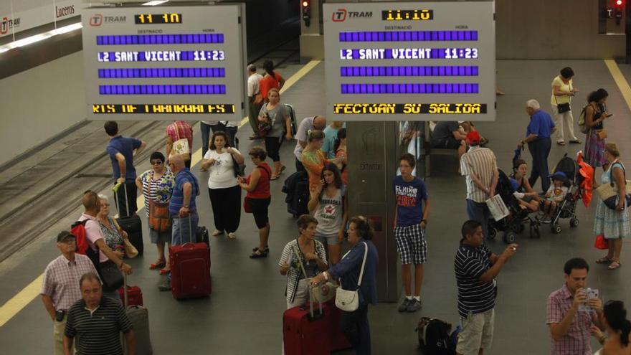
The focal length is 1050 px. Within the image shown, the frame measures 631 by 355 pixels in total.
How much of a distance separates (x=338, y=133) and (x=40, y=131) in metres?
9.97

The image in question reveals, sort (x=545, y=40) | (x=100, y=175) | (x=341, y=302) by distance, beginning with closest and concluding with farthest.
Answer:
(x=341, y=302) → (x=100, y=175) → (x=545, y=40)

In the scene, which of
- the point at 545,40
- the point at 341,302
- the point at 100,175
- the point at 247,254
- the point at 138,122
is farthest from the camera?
the point at 545,40

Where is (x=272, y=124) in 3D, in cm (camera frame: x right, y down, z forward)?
(-74, -90, 1778)

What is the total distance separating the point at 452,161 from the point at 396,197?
7161 mm

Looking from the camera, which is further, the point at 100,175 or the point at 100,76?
the point at 100,175

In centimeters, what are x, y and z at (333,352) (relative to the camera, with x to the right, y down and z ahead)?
(19, 189, 1135)

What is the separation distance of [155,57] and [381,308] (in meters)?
4.08

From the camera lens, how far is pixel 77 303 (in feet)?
30.1

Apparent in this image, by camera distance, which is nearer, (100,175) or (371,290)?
(371,290)

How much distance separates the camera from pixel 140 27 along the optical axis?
1072 centimetres

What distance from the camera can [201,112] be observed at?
425 inches

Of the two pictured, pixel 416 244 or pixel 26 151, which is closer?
pixel 416 244

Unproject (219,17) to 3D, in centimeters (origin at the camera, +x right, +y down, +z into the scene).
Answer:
(-96, -160, 1048)

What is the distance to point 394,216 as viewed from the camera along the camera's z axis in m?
12.6

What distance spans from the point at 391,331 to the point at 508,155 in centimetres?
844

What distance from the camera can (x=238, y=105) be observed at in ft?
34.8

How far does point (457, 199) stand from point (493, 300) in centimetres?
681

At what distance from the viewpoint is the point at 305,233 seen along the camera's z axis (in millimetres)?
10727

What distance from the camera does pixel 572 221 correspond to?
15219 millimetres

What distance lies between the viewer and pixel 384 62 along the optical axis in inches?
422

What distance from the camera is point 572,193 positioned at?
49.8 ft

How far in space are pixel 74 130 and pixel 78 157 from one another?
284 centimetres
